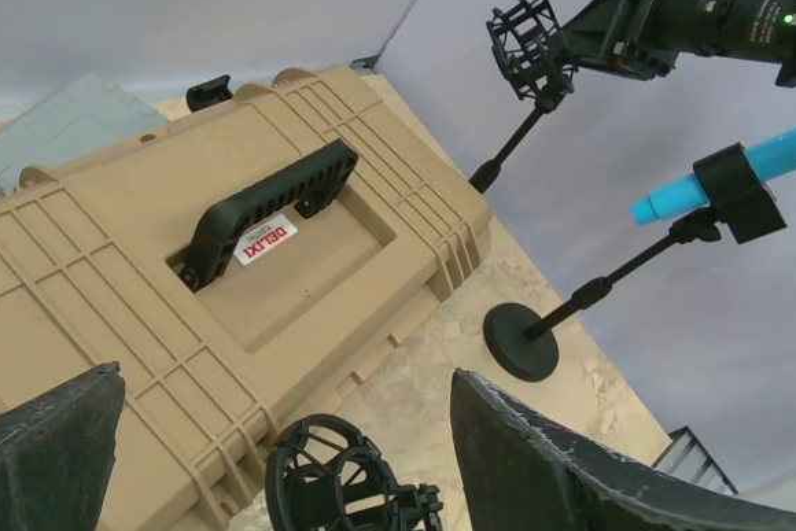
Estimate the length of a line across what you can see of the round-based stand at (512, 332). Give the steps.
Real size ≈ 11.0 cm
Endpoints: (490, 310), (552, 372)
Size in pixels = sqrt((552 - 490)^2 + (372 - 310)^2) = 88 px
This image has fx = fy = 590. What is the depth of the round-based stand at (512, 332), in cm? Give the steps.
Depth = focal length * real size / size in pixels = 590 * 11.0 / 88 = 73.8 cm
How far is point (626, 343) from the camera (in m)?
0.83
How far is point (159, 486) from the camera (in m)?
0.29
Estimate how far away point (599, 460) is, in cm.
8.9
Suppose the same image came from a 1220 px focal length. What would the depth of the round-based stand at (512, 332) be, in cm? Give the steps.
Depth = focal length * real size / size in pixels = 1220 * 11.0 / 88 = 152.5 cm
